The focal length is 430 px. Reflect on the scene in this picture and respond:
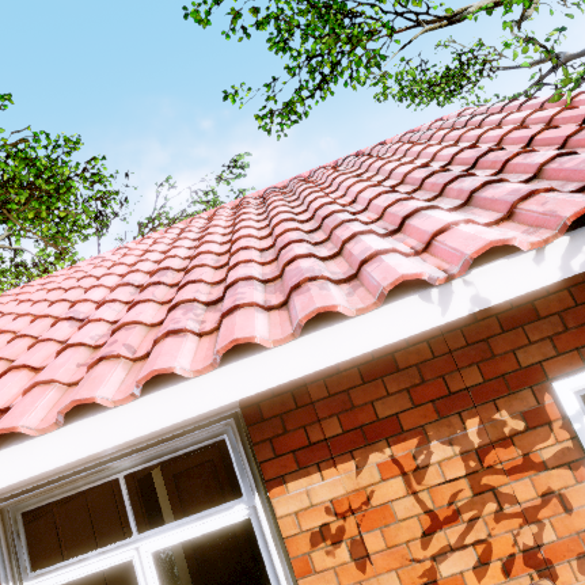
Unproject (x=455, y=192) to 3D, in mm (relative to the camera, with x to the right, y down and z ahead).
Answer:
(1334, -834, 3605)

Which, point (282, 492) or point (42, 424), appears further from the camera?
point (282, 492)

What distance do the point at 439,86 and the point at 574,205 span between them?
1195 cm

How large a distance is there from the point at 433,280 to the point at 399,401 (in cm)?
98

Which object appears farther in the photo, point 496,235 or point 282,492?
point 282,492

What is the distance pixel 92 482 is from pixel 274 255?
2288mm

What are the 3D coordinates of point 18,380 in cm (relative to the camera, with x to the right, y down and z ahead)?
(-214, 68, 333)

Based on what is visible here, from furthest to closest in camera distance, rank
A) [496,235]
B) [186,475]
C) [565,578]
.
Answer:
[186,475], [565,578], [496,235]

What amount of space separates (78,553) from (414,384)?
334 centimetres

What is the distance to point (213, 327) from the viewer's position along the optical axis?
2.95 m

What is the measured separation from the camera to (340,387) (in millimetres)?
3059

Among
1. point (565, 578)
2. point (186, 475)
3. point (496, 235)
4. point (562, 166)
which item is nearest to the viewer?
point (496, 235)

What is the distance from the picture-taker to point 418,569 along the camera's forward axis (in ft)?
9.38

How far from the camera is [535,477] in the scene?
287cm

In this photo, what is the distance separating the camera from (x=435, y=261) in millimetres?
2689

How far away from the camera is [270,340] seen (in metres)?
2.48

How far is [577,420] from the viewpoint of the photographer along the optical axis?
2.87 metres

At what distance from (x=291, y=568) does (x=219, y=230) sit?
414cm

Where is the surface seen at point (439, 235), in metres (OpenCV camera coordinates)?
(0.95, -0.38, 2.85)

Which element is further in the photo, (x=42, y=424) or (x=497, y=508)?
(x=497, y=508)

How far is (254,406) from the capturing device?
3092mm

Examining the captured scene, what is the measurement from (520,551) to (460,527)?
0.36 m

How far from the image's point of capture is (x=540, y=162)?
3.36 metres
